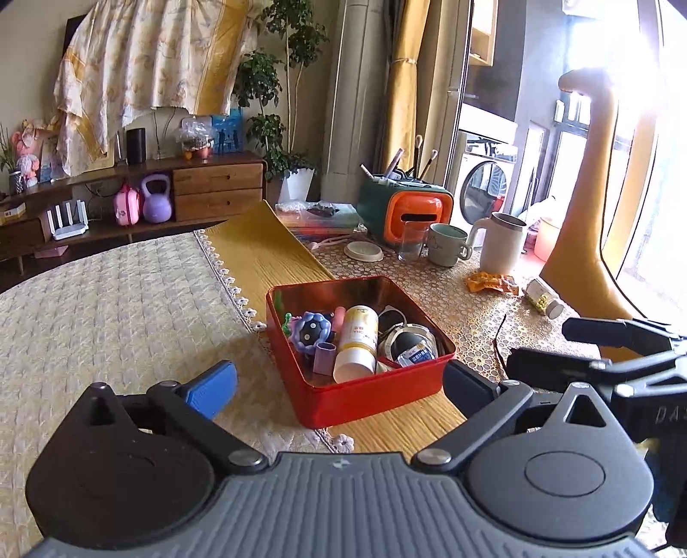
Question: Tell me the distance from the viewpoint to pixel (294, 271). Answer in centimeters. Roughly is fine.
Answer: 58cm

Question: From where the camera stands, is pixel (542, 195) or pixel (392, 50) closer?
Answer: Pixel (392, 50)

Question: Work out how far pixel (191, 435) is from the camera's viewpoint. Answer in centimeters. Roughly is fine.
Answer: 6cm

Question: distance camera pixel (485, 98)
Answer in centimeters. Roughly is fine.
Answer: 180cm

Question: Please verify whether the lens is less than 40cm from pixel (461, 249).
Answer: No

